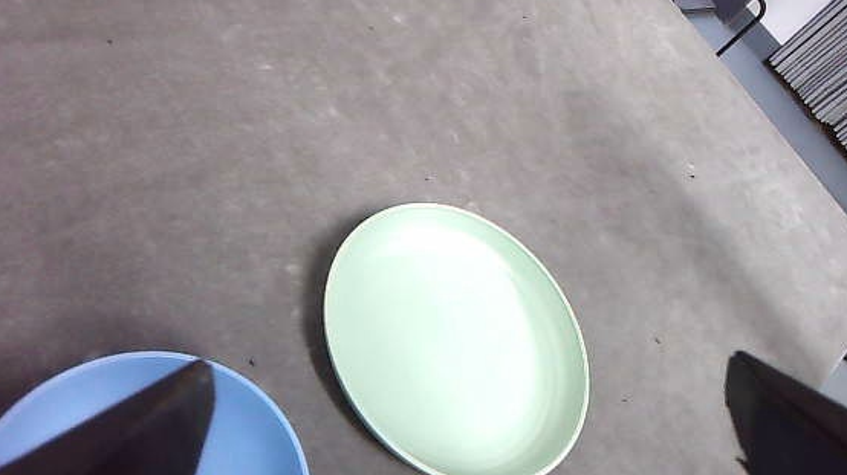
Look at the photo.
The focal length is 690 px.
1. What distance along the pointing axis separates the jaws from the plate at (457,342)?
Approximately 0.303 m
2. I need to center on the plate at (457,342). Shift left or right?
Left
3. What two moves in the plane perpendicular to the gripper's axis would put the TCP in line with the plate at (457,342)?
0.011 m to the left / 0.179 m down
